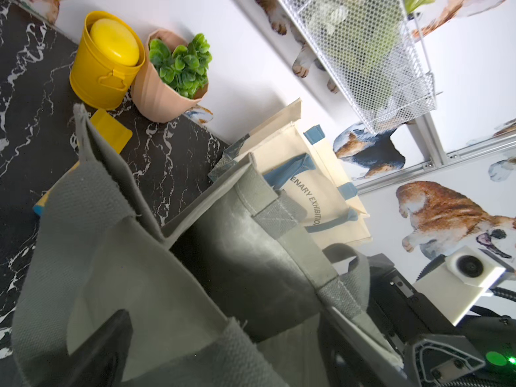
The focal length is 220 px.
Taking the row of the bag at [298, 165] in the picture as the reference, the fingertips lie below it.
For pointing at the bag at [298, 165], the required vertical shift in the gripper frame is down.
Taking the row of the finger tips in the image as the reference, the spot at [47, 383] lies below it.
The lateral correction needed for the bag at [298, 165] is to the right.
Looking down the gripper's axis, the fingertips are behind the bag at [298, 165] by 35 cm.
